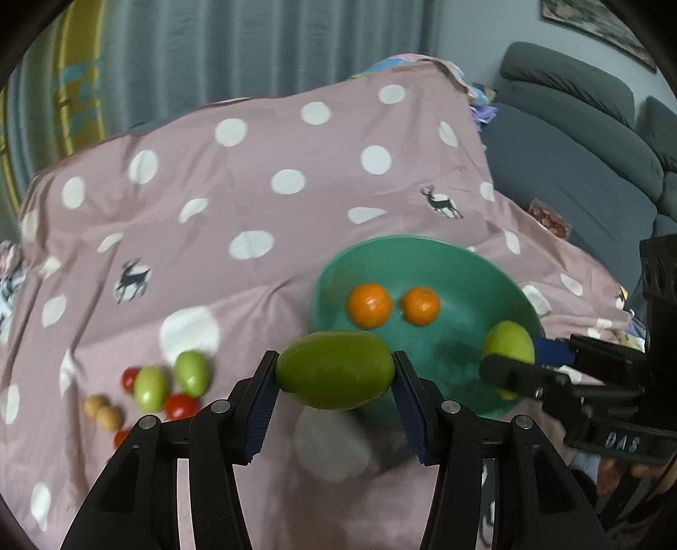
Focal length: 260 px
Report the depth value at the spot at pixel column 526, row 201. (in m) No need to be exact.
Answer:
0.49m
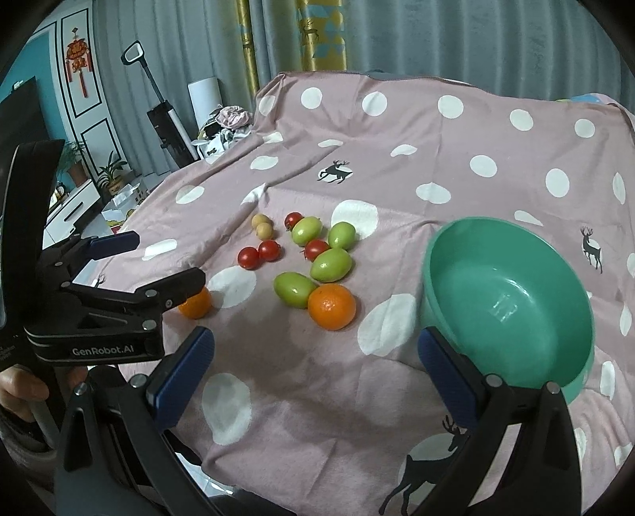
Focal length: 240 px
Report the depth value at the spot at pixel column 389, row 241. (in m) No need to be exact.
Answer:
0.31m
